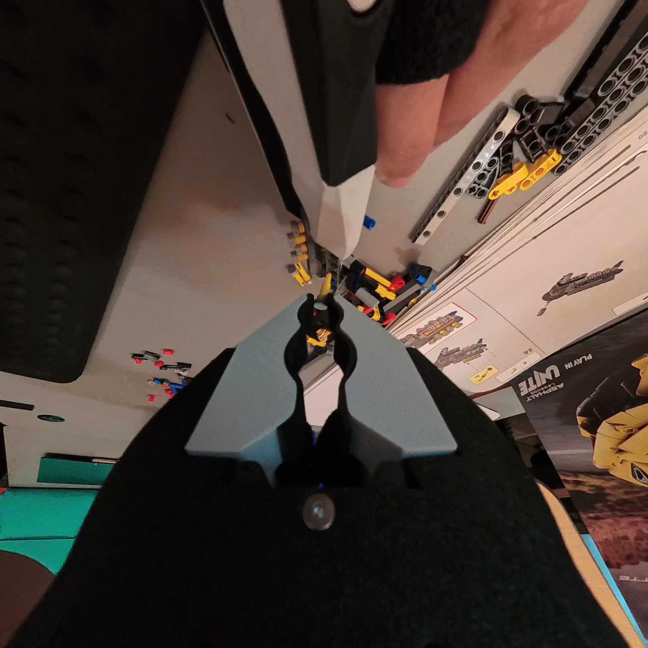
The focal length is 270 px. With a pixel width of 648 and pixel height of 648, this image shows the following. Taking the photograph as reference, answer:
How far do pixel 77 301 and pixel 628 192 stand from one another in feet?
1.342

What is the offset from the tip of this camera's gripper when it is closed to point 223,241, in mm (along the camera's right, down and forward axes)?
(-74, -46, 49)

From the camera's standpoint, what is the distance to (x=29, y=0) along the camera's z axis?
97 millimetres

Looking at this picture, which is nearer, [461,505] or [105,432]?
[461,505]

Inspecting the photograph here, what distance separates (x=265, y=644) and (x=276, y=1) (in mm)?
92

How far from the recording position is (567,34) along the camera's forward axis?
0.409 feet

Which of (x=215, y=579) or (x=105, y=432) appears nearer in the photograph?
(x=215, y=579)

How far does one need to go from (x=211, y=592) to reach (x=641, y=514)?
41.4 cm

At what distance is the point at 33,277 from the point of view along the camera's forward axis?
0.636 feet

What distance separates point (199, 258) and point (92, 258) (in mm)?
67

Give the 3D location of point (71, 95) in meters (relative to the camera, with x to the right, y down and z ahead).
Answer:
(-0.109, -0.099, 0.117)

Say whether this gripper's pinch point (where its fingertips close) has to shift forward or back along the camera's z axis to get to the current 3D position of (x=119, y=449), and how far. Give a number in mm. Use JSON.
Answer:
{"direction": "forward", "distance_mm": 455}

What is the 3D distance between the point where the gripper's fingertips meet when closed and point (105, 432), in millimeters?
595

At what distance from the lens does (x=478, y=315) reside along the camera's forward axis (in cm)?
27.5

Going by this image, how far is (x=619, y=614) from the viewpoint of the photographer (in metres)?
0.295

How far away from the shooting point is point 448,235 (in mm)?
207

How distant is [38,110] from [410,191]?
0.634 ft

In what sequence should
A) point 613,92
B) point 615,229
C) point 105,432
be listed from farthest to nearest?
point 105,432 → point 615,229 → point 613,92

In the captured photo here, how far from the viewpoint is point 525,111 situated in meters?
0.143

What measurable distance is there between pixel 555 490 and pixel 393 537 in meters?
1.768

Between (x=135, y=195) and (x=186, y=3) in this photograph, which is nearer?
(x=186, y=3)

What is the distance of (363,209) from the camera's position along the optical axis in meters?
0.093

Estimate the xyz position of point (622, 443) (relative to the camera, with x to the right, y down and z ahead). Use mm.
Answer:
(308, 123, 280)

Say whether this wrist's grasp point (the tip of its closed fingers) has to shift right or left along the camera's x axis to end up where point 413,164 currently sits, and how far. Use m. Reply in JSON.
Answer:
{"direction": "right", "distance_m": 0.028}

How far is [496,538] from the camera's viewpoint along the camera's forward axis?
0.046 meters

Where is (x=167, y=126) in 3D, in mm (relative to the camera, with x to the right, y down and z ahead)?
(-79, -100, 138)

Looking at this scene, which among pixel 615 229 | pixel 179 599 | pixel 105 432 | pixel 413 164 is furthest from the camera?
pixel 105 432
